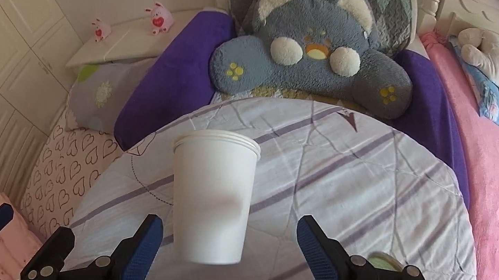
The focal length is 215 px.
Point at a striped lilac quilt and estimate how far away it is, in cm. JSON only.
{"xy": [354, 189], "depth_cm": 17.7}
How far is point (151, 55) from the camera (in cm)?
78.2
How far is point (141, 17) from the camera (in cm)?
99.1
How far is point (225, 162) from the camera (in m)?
0.15
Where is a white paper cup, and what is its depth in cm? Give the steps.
Location: (214, 198)
Edge pixels: (214, 264), (217, 130)
Span in the image = sqrt((217 - 214)^2 + (264 - 130)^2) = 134 px
True span: about 9.3 cm
Distance from the camera = focal length * true span / span in the image = 215 * 9.3 / 134 = 14.9 cm
